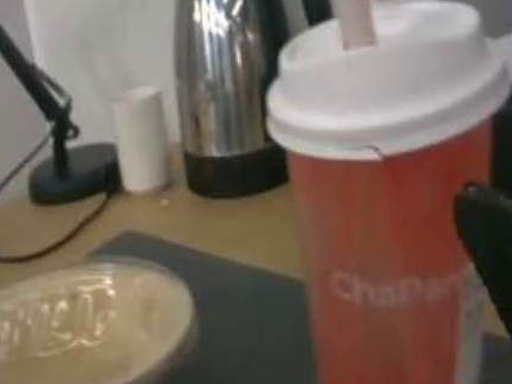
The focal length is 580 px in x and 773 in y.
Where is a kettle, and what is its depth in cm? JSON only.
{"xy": [231, 30], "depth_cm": 67.3}
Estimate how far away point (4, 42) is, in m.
0.876
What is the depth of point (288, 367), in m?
0.419
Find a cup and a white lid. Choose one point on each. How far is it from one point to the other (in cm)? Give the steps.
Cup: pixel (140, 120), depth ≈ 74.3 cm
White lid: pixel (431, 80), depth ≈ 18.7 cm
Offset across the image ≈ 12.4 cm
Depth offset = 74.3 − 18.7 = 55.6 cm
Total distance = √(offset across the image² + depth offset²) = √(12.4² + 55.6²) = 57.0 cm
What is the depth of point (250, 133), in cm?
69.1
